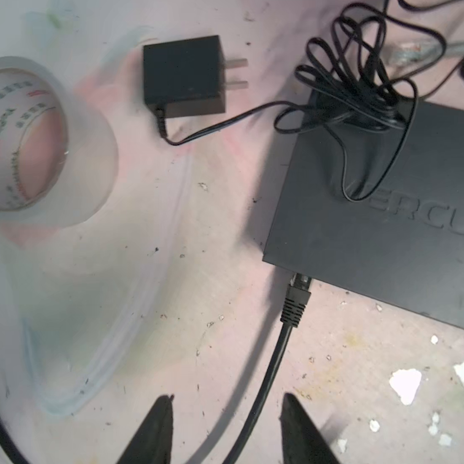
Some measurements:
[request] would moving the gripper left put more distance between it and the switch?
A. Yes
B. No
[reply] A
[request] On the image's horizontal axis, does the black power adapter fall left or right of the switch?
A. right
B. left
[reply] B
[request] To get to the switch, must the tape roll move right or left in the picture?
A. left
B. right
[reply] B
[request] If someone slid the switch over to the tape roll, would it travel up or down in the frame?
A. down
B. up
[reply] B
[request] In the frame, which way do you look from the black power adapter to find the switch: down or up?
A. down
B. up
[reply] A
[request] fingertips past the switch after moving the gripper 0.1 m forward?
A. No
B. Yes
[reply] B
